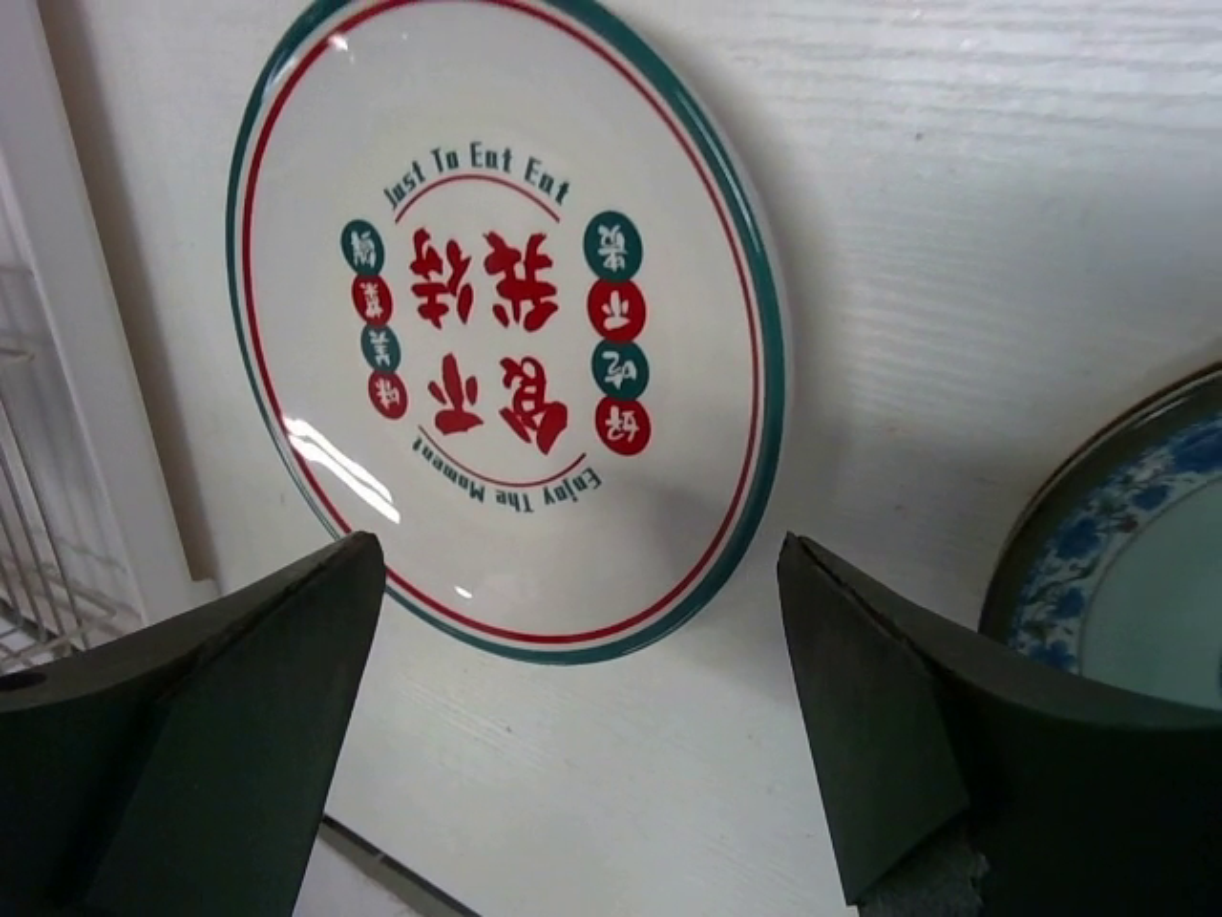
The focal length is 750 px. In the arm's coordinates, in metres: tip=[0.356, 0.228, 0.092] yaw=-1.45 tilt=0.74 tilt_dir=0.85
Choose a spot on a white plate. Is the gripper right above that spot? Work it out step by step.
White plate: pixel (508, 325)
Going straight down, the gripper lands at: (714, 460)
Offset right in the picture ≈ -0.068 m
Offset up in the picture ≈ 0.029 m
Picture right, in the arm's axes = (cos(yaw), sin(yaw)) = (cos(-1.45), sin(-1.45)) = (0.121, -0.993)
Picture up, in the arm's axes = (-sin(yaw), cos(yaw)) = (0.993, 0.121)
Move = offset right · picture right + offset up · picture up = -0.068 · (0.121, -0.993) + 0.029 · (0.993, 0.121) = (0.021, 0.071) m
Goal = tip + move = (0.356, 0.228) + (0.021, 0.071) = (0.377, 0.299) m
Distance to move = √(0.021² + 0.071²) = 0.074 m
Lined up (within 0.02 m)? 0.074 ≥ 0.02, so no
